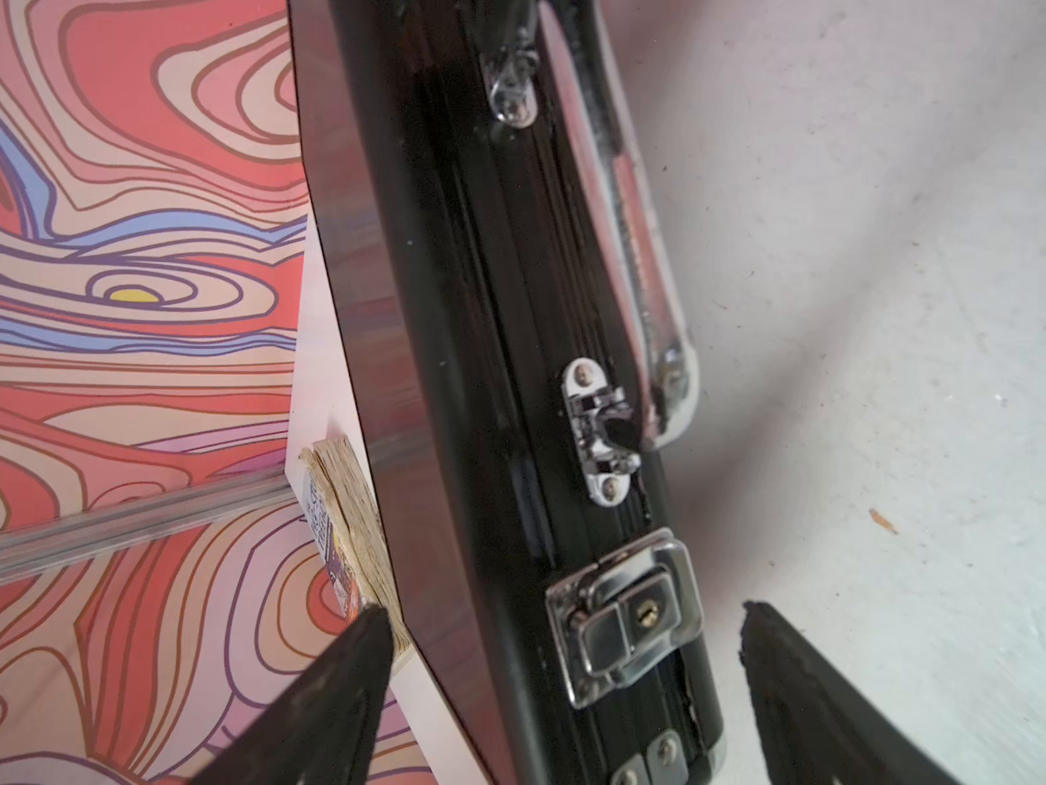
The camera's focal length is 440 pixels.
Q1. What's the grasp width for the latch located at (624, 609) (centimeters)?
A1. 3.5 centimeters

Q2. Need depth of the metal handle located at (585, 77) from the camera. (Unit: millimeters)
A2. 73 millimeters

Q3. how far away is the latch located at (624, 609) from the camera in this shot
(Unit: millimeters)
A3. 97 millimeters

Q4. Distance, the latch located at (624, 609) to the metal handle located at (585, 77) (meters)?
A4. 0.098 meters

